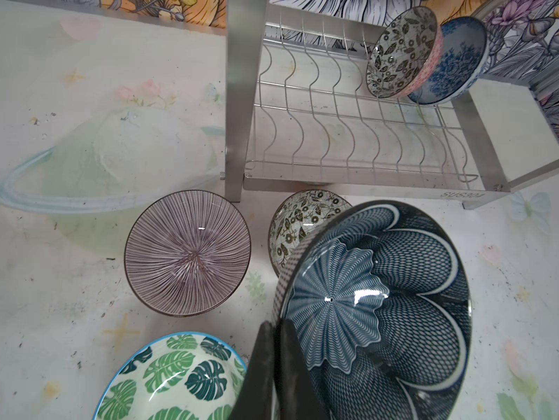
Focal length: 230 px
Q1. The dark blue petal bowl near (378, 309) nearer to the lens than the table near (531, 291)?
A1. yes

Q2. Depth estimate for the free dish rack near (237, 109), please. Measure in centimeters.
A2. 16.6 cm.

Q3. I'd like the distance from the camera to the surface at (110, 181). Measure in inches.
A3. The surface at (110, 181) sits about 11.2 in away.

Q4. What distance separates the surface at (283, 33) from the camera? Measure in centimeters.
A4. Roughly 39.3 cm.

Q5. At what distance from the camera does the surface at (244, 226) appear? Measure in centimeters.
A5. The camera is 24.3 cm from the surface at (244, 226).

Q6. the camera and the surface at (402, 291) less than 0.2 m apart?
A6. yes

